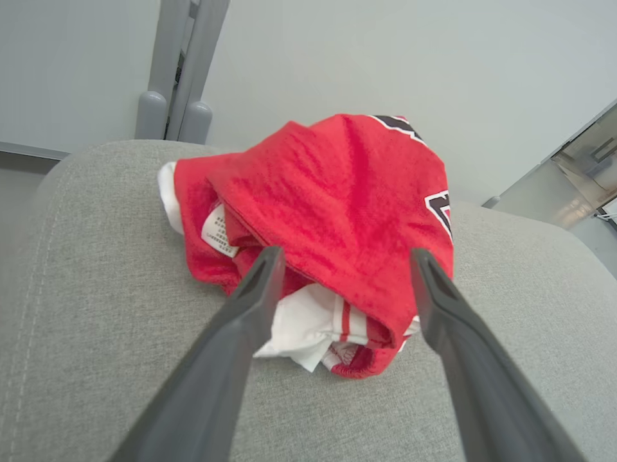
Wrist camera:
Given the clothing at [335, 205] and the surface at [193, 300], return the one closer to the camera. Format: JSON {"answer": "clothing at [335, 205]"}
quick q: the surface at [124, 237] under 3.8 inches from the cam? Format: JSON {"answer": false}
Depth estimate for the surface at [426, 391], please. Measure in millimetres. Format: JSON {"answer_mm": 225}
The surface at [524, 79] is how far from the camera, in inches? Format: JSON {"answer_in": 25.8}
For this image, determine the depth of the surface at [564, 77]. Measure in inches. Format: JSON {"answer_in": 26.3}
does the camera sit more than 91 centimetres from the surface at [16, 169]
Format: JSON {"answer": false}
